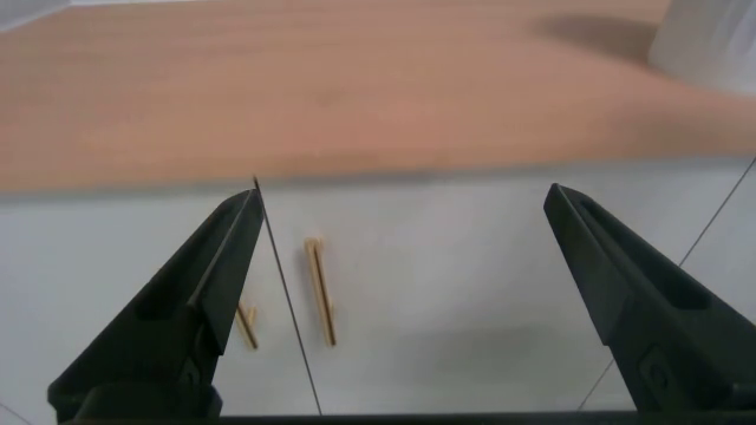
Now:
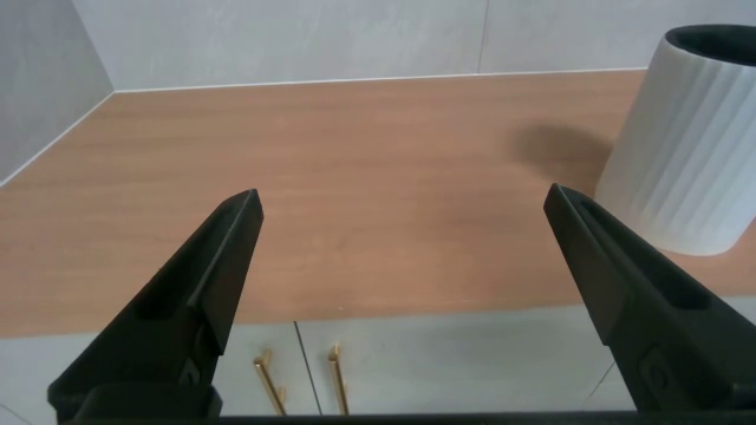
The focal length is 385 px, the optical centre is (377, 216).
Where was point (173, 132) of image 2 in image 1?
[136, 24]
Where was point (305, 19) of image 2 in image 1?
out of view
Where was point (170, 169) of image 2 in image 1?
[126, 46]
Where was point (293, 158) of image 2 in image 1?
[275, 38]
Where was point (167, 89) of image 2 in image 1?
[139, 0]
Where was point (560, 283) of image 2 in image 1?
[624, 121]
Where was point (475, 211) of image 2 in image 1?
[500, 70]
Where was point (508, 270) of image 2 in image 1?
[551, 111]
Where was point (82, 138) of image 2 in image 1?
[26, 28]
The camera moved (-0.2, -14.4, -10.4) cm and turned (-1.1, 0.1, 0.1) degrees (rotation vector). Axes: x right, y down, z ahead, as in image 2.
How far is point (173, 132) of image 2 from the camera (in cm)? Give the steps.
Match in image 1: (136, 24)
Lens distortion: small
Corrected for the turn = (136, 24) rotated by (1.1, -0.1, -0.1) degrees = (132, 15)
Parallax in y = 15 - 132 = -117 px
Pixels from centre = 15 - 216 = -201 px
Depth = (focal length * move down - pixels from centre * move ahead) / parallax = (385 * (-14.4) - (-201) * (-10.4)) / (-117) = (-5544 - 2090.4) / (-117) = -7634.4 / (-117) = 65.3 cm
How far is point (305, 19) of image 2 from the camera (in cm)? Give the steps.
Match in image 1: out of view, so can't triangulate
Depth by eye: about 72.5 cm
